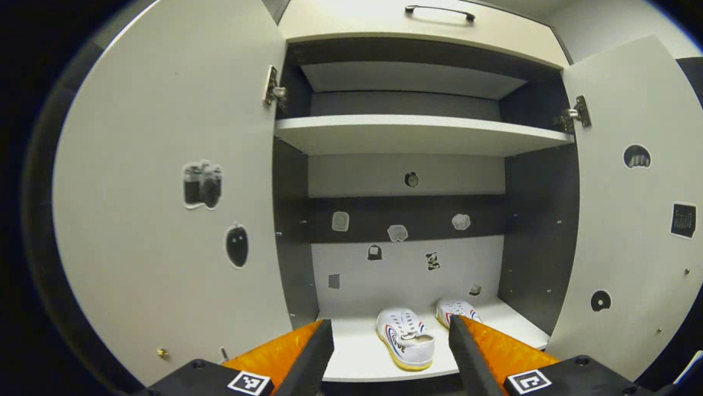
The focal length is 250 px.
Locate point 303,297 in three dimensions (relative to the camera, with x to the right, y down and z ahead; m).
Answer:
(-0.105, 0.230, 0.465)

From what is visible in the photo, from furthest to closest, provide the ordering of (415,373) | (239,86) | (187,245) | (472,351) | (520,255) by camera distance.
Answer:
(520,255), (415,373), (239,86), (187,245), (472,351)

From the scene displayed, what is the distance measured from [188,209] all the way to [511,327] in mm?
628

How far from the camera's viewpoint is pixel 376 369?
33.3cm

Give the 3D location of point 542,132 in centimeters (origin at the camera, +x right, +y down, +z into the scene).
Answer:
(31.6, -13.4, 31.0)

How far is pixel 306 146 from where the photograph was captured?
0.456 meters

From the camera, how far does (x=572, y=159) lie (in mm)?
303

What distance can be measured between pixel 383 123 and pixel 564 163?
0.352 meters

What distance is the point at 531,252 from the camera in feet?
1.432

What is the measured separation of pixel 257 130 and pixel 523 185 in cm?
55.9

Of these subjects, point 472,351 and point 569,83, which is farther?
point 569,83

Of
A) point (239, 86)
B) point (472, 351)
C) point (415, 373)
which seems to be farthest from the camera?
point (415, 373)

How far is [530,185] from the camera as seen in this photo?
45.1 cm

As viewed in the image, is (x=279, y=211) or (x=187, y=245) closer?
(x=187, y=245)

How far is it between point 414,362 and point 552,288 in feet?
1.075

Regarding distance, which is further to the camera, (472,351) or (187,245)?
(187,245)

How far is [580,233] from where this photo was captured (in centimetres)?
27.9

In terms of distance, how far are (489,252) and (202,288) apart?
65.0cm

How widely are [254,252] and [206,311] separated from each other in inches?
4.62

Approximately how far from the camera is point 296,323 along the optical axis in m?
0.378

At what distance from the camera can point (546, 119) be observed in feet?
1.181

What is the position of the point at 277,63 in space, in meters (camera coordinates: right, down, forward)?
(-0.116, -0.221, 0.297)

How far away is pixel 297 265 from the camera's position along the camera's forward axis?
45.1cm
